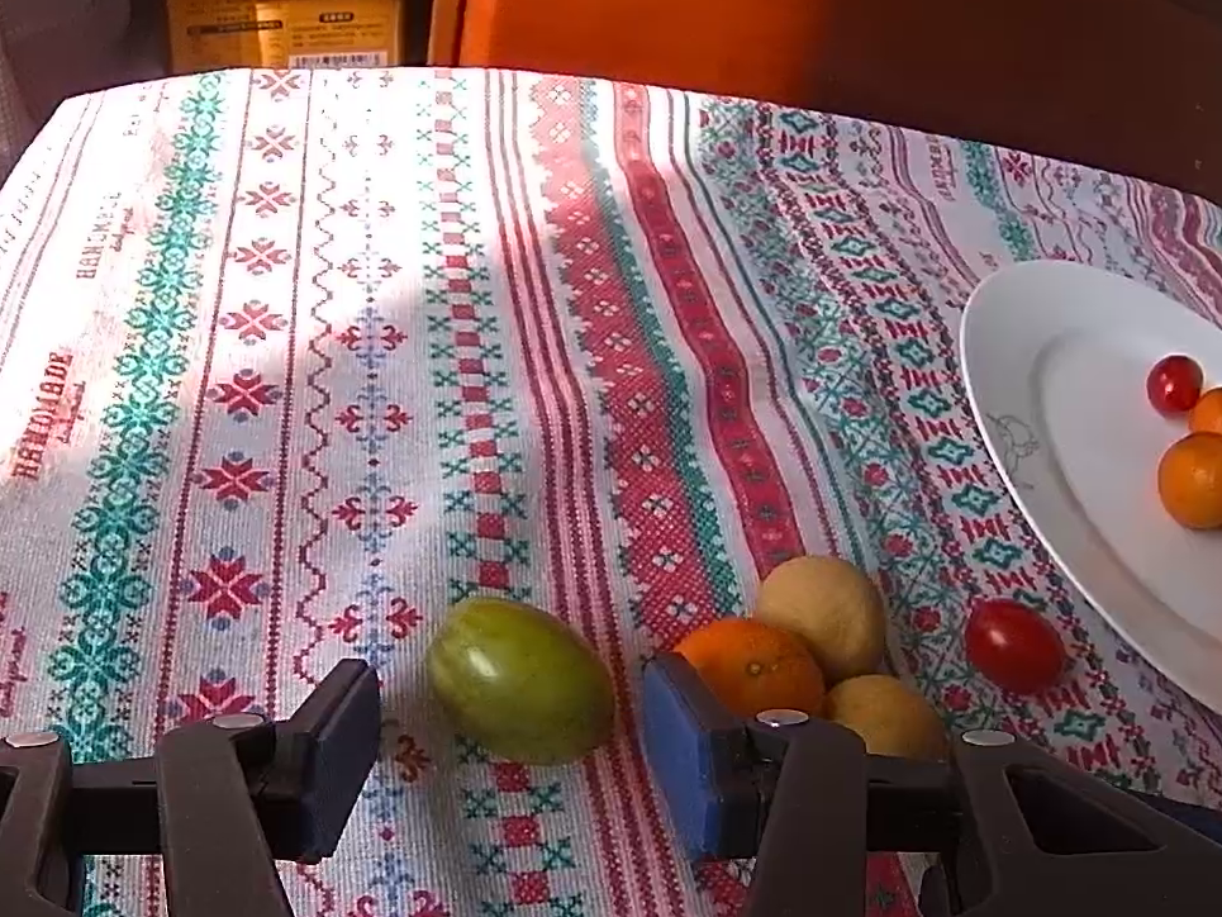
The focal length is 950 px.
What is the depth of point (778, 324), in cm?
27.4
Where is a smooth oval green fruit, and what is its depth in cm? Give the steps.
Position in the image: (522, 683)
Opposite edges: (434, 641), (611, 729)
Apparent span = √((611 − 434)² + (729 − 641)²) = 198 px
Physical span ≈ 3.7 cm
Depth = focal length × physical span ÷ apparent span = 950 × 3.7 ÷ 198 = 17.8 cm
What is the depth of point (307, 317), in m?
0.25
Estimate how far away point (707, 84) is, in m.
0.36
